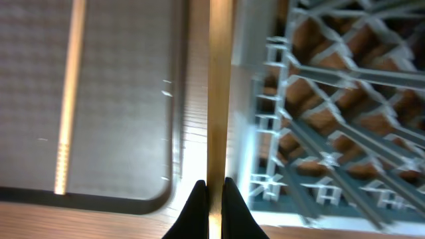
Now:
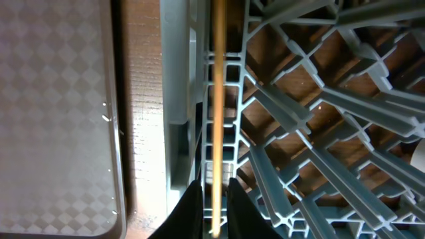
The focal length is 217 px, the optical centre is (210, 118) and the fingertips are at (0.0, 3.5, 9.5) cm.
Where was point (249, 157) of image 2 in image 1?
[288, 126]
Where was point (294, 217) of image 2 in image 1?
[327, 185]
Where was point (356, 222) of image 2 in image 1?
[380, 191]
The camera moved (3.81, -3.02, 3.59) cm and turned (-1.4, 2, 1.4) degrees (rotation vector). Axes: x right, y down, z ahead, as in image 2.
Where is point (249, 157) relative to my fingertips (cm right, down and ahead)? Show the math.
Same point in image 1: (288, 126)
Lens distortion: small
Corrected for the turn = (288, 126) rotated by (1.4, -2, -1.4) degrees = (280, 119)
Disparity in y = 119 - 157 = -38 px
Pixels from centre = 119 - 118 = 1 px
Depth = (focal length * move down - pixels from centre * move ahead) / disparity = (217 * (-3.02) - 1 * 3.59) / (-38) = (-655.34 - 3.59) / (-38) = -658.93 / (-38) = 17.3 cm
Right of the camera = (x - centre x) * depth / focal length = (249 - 210) * 17.3 / 217 = 3.1 cm
Down from the camera = (y - centre y) * depth / focal length = (157 - 118) * 17.3 / 217 = 3.1 cm
Offset = (right, down, depth) - fingertips = (3.1, 3.1, 17.3) - (0.0, 3.5, 9.5) = (3.1, -0.4, 7.8) cm
Is that point where the fingertips would close? no
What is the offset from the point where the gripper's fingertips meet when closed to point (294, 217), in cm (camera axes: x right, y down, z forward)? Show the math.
Same point in image 1: (327, 185)
Lens distortion: small
Corrected for the turn = (327, 185) rotated by (1.4, -2, -1.4) degrees = (318, 175)
Disparity in y = 175 - 217 = -42 px
Pixels from centre = 175 - 118 = 57 px
Depth = (focal length * move down - pixels from centre * move ahead) / disparity = (217 * (-3.02) - 57 * 3.59) / (-42) = (-655.34 - 204.63) / (-42) = -859.97 / (-42) = 20.5 cm
Right of the camera: about 8.0 cm
Down from the camera: about 9.5 cm
Offset = (right, down, depth) - fingertips = (8.0, 9.5, 20.5) - (0.0, 3.5, 9.5) = (8.0, 6.0, 11.0) cm
Is that point where the fingertips would close? no
